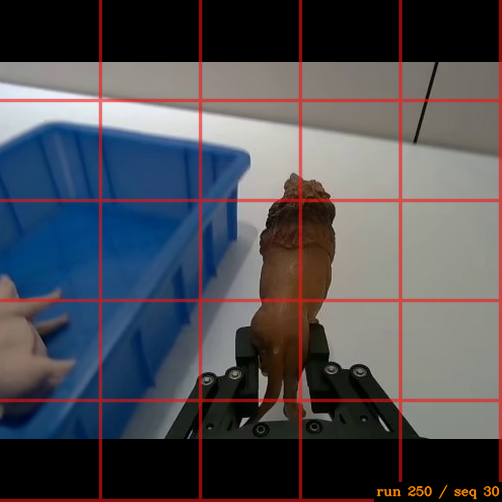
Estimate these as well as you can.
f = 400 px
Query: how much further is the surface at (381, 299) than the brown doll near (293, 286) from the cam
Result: 13.0 cm.
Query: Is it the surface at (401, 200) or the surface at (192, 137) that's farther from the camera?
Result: The surface at (192, 137).
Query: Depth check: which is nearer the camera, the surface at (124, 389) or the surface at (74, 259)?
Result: The surface at (124, 389).
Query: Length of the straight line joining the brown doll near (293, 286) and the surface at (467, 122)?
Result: 43.6 cm.
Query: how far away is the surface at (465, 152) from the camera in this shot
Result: 48.6 cm.
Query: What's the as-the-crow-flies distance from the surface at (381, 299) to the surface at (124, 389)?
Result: 18.7 cm.
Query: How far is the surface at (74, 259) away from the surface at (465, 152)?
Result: 46.0 cm.
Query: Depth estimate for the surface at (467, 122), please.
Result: 47.3 cm.
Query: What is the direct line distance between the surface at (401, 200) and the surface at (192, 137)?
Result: 26.3 cm.
